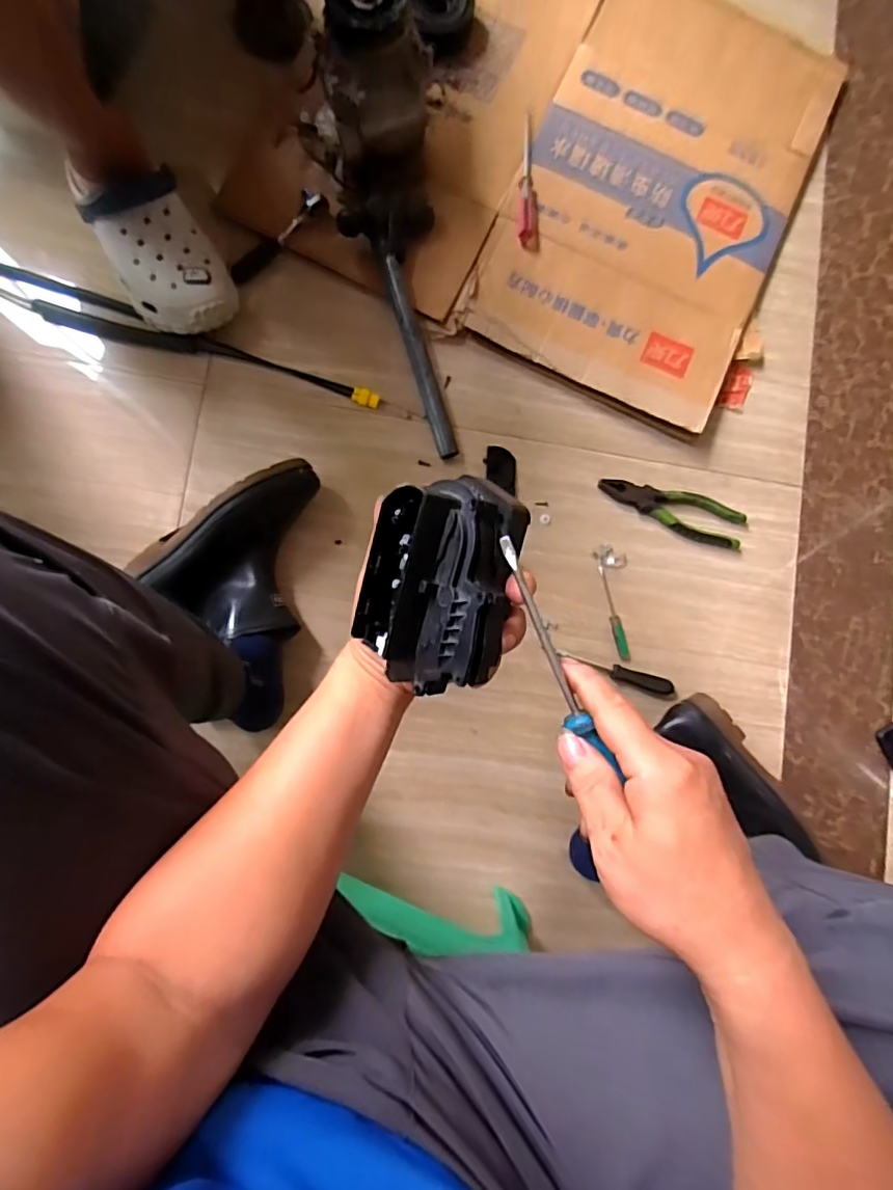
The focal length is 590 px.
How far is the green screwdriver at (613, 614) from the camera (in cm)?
76.3
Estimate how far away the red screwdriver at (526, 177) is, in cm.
78.1
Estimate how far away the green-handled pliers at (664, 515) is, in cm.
77.7
